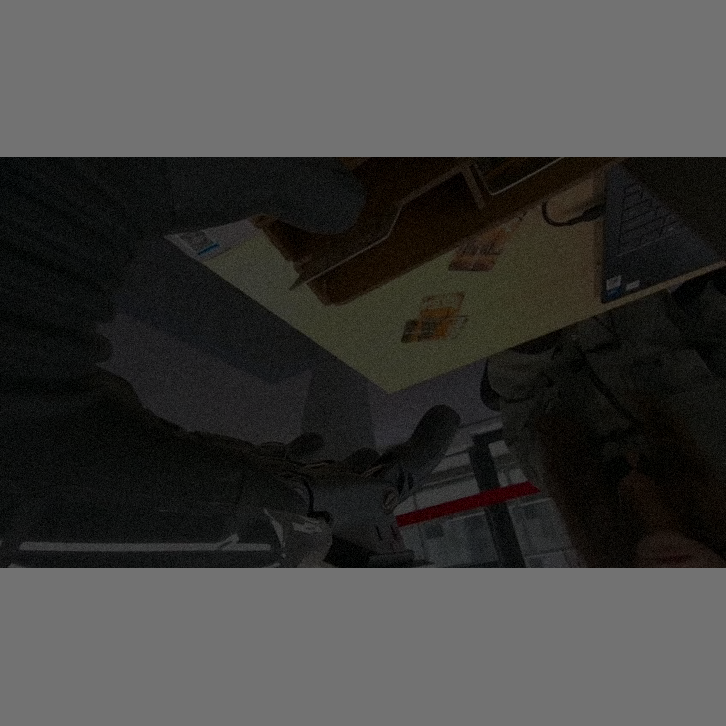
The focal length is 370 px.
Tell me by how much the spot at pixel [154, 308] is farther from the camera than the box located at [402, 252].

My estimate is 53.6 inches.

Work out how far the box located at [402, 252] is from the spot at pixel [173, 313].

~65.2 inches

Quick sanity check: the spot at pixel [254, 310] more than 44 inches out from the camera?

Yes

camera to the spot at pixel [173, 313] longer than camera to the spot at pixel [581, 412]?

Yes

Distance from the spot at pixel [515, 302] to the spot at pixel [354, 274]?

approx 13.9 inches

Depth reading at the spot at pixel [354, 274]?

That's 8.6 inches.

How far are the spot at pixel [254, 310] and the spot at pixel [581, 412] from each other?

The distance is about 53.2 inches.

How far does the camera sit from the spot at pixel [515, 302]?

19.6 inches, roughly.

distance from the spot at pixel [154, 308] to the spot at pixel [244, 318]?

About 14.6 inches.

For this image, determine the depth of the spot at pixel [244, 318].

Close to 67.8 inches.

